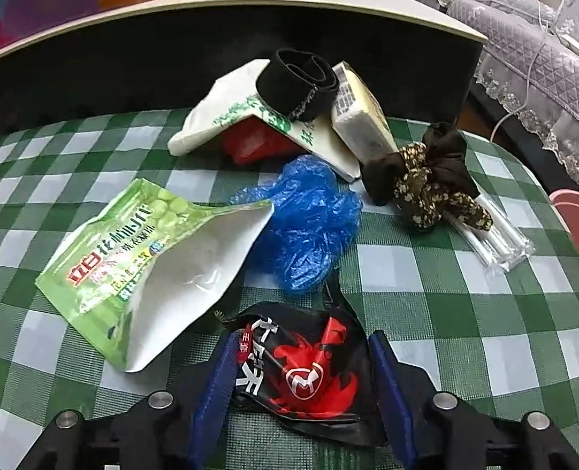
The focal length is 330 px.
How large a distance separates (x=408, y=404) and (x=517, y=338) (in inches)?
4.39

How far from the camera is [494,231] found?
0.18m

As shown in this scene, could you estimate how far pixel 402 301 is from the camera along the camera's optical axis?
0.15 meters

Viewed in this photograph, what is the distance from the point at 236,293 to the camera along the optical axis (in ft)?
0.50

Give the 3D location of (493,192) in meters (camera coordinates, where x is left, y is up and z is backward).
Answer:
(-0.156, 0.035, -0.217)

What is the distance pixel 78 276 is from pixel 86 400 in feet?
0.22

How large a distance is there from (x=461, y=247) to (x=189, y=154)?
192mm

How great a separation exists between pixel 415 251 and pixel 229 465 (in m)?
0.14

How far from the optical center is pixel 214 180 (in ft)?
0.68

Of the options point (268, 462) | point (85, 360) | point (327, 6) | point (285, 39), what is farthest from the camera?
point (285, 39)

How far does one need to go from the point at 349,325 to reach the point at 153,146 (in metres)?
0.20

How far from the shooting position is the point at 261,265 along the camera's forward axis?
0.516 feet

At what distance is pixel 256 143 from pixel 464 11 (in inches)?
55.62

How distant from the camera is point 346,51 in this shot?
23.1cm

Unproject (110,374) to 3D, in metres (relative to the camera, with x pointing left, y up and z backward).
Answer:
(0.080, -0.060, -0.120)

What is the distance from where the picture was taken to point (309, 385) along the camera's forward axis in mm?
103

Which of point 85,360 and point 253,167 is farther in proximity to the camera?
point 253,167

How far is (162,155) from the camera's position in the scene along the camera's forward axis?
0.732ft

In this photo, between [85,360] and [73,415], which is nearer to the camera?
[73,415]

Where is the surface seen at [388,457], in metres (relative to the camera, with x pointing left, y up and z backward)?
(-0.038, -0.086, -0.102)

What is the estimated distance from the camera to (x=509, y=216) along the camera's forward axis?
0.20m

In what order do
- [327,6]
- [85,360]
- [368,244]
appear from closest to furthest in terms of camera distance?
[85,360], [368,244], [327,6]

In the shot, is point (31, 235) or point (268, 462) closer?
point (268, 462)
